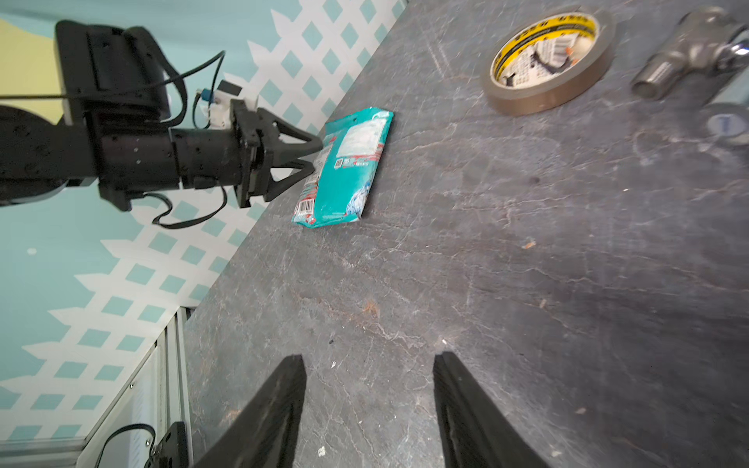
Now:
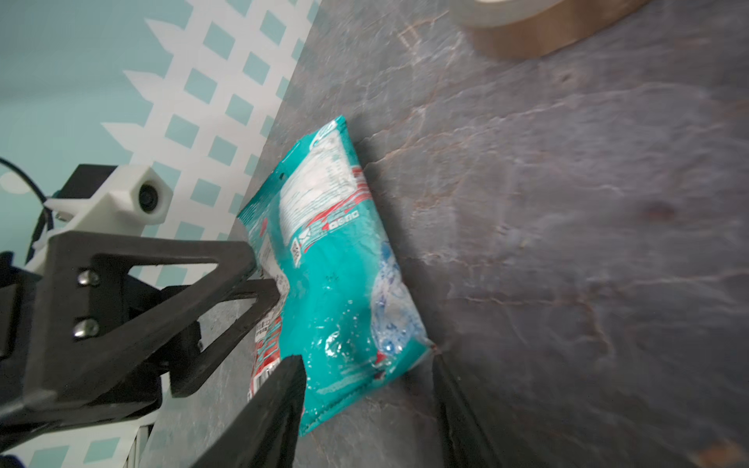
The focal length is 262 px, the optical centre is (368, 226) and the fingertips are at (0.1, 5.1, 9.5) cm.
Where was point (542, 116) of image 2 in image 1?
[508, 141]
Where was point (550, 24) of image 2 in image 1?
[522, 104]
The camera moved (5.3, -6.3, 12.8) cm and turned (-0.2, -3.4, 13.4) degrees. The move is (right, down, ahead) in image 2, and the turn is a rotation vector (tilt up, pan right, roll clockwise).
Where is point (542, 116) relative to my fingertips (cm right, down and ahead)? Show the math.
In image 1: (508, 141)
Lens distortion: small, but non-square pixels can throw off triangulation
Depth by eye ≈ 10.2 cm
Right of the camera ≈ 6.8 cm
Down from the camera ≈ -4.0 cm
Offset = (right, down, depth) - fingertips = (6.8, -4.0, 10.2) - (0.1, 5.1, 9.5) = (6.7, -9.1, 0.7) cm
Is that point where the fingertips would close? no
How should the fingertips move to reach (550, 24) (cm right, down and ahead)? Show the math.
In image 1: (522, 104)
Lens distortion: small, but non-square pixels can throw off triangulation
Depth by eye ≈ 9.9 cm
Right of the camera ≈ 6.9 cm
Down from the camera ≈ -7.1 cm
Offset = (right, down, depth) - fingertips = (6.9, -7.1, 9.9) - (0.1, 5.1, 9.5) = (6.8, -12.2, 0.4) cm
Is that point where the fingertips would close? no
